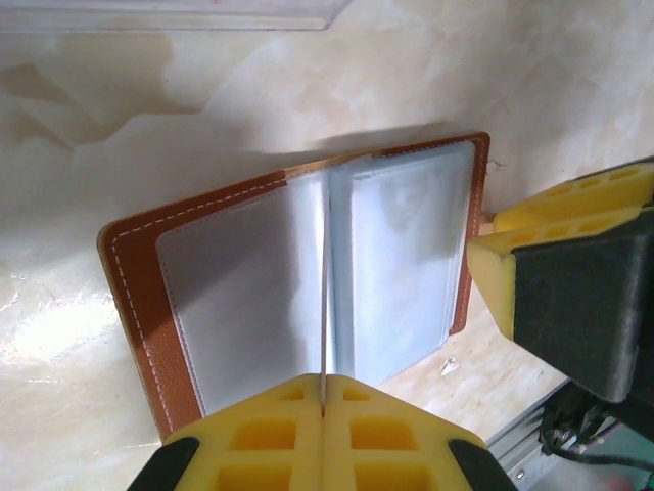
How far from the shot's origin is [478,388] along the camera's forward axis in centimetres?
26.1

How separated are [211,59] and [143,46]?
0.017 meters

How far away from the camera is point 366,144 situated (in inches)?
5.77

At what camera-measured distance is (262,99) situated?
121 mm

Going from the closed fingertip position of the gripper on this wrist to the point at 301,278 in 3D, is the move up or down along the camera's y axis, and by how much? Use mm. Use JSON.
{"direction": "up", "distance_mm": 24}

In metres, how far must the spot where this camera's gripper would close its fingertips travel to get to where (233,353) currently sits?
0.046

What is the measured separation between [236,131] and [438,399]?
19.7 cm

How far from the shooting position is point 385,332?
0.167 metres

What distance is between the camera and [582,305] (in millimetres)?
121

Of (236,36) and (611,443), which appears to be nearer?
(236,36)

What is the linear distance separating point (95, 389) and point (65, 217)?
58 millimetres

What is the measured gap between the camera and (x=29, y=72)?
91mm

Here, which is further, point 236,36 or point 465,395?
point 465,395

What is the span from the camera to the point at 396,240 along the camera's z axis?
0.151m

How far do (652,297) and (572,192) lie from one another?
0.063 m

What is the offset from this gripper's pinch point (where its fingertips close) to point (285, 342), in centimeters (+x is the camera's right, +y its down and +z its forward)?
(-1.3, -0.1, 4.9)

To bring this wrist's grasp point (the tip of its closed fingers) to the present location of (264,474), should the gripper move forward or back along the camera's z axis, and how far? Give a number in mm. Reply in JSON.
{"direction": "back", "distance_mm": 35}

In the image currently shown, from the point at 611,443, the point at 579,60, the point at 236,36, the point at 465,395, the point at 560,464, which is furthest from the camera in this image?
the point at 611,443

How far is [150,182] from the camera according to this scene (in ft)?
0.372

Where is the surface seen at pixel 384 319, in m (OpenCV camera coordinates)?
(0.026, 0.029, 0.163)

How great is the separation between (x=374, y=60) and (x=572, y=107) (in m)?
0.129

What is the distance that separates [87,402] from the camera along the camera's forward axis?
0.419 feet

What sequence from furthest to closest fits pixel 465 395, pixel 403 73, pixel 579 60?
1. pixel 465 395
2. pixel 579 60
3. pixel 403 73

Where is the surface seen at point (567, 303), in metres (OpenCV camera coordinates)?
(0.077, 0.017, 0.124)

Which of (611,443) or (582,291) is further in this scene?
(611,443)

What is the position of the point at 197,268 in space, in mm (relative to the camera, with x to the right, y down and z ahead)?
(-35, 6, 115)

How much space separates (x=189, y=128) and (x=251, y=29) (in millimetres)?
33
